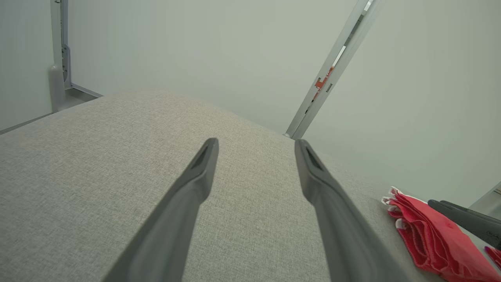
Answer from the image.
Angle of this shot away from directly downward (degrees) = 58
